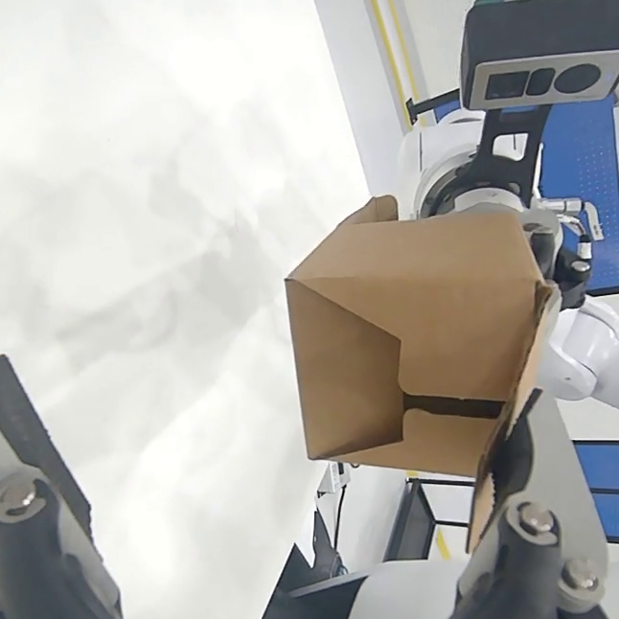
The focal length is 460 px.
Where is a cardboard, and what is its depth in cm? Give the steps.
Pixel: (414, 325)
Edges: (290, 320), (535, 348)
Size in pixels = sqrt((535 - 290)^2 + (348 - 320)^2) = 247 px
Actual size: about 8.0 cm
Distance = focal length * actual size / size in pixels = 460 * 8.0 / 247 = 14.9 cm
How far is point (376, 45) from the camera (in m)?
2.51
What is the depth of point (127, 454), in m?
0.31
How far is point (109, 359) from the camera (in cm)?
30.2
